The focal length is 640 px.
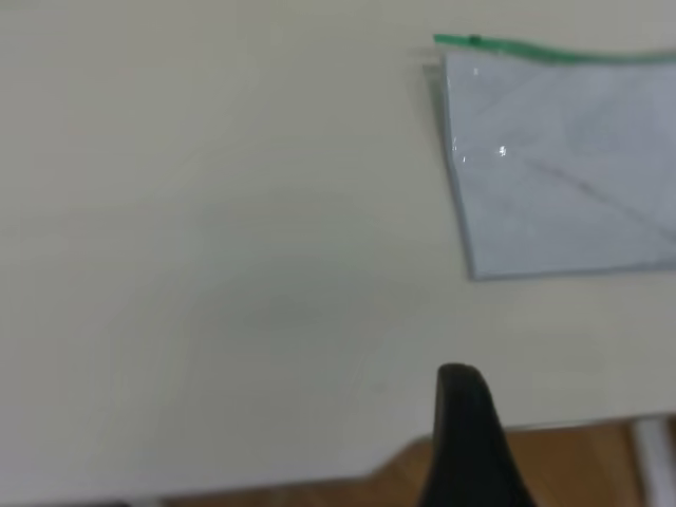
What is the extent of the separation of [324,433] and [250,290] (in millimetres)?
115

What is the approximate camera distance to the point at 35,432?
0.414 metres

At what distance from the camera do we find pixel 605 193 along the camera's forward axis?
53.8cm

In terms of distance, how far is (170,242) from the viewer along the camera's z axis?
48.3 cm

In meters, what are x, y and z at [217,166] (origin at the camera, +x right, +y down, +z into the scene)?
(-0.102, -0.076, 0.516)

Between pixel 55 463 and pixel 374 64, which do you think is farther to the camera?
pixel 374 64

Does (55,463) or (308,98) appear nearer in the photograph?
(55,463)

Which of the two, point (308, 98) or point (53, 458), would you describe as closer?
point (53, 458)

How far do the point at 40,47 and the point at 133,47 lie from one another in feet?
0.250

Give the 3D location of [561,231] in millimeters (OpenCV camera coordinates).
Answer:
(172, -24, 519)

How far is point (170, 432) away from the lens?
0.423 meters

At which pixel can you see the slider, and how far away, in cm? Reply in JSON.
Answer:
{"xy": [475, 40], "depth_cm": 60.0}

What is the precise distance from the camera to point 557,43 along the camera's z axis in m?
0.613

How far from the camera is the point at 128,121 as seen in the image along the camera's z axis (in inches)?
20.74

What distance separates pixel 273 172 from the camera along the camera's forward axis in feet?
1.701

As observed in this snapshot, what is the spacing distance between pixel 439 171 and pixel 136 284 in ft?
0.834

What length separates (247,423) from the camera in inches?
17.00

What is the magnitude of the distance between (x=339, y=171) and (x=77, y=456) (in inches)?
11.01
